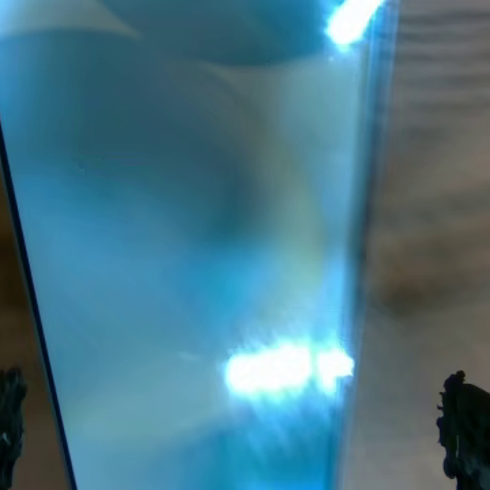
### Shift the hand to face the phone seen at (188, 109): how much over and up or down in centimetres?
0.9 centimetres to the left and 5.7 centimetres up

### What's the range from the camera to the phone seen at (188, 109) in centimetres?
9.0 centimetres

